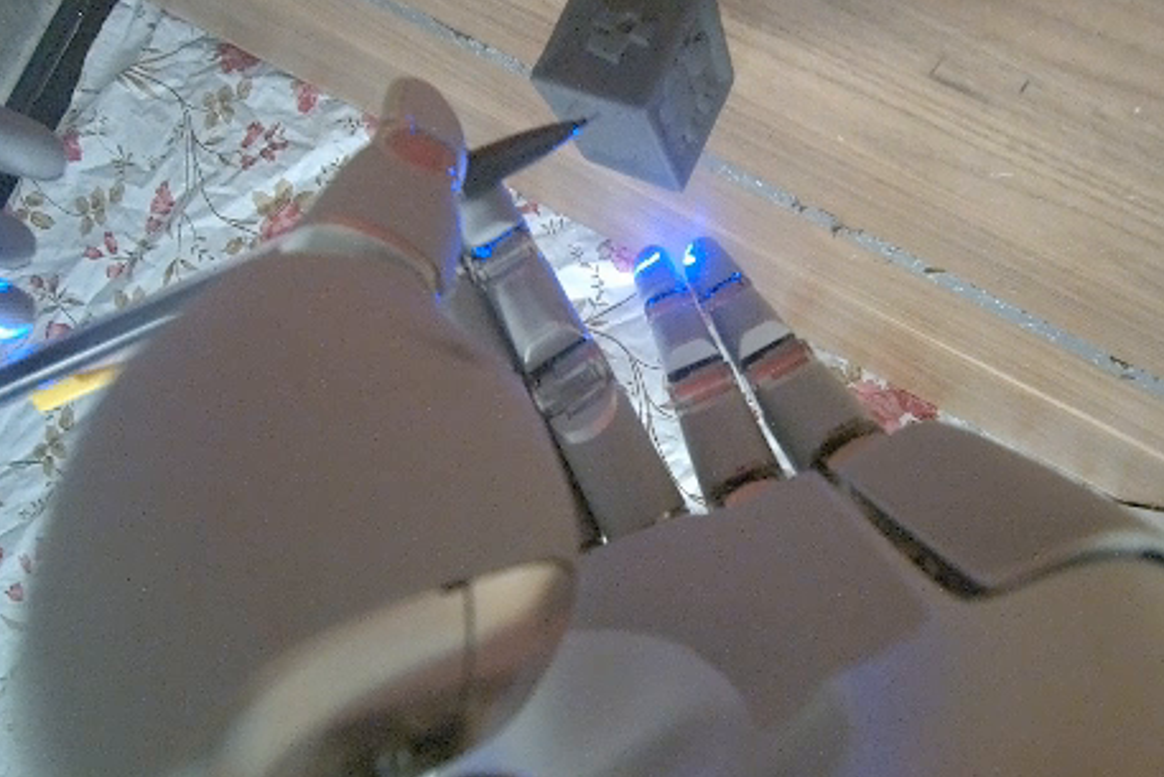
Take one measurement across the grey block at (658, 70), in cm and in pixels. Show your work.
Physical span ≈ 7.2 cm
Edge pixels: (556, 24), (723, 100)
Span in pixels = √((723 - 556)² + (100 - 24)²) = 183 px
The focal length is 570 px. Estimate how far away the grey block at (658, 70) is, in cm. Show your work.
Depth = focal length · physical span / span in pixels = 570 · 7.2 / 183 = 22.4 cm
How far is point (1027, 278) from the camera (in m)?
0.284
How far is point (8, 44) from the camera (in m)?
0.637
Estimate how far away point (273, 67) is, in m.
0.621
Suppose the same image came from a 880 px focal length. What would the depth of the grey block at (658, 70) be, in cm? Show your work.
Depth = focal length · physical span / span in pixels = 880 · 7.2 / 183 = 34.6 cm
